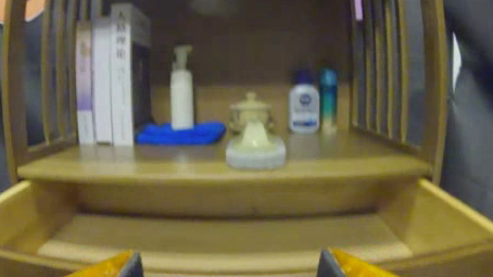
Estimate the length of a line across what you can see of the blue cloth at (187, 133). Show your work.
Physical size ≈ 14.9 cm
Opposite edges: (138, 133), (224, 133)
Apparent size = 224 - 138 = 86 px
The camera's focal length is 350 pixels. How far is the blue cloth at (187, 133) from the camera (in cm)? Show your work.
Depth = focal length × physical size / apparent size = 350 × 14.9 / 86 = 60.6 cm
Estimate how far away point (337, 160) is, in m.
0.45
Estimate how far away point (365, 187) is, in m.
0.49
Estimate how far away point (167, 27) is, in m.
0.70
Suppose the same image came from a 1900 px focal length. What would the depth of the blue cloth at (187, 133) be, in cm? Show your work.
Depth = focal length × physical size / apparent size = 1900 × 14.9 / 86 = 329.2 cm
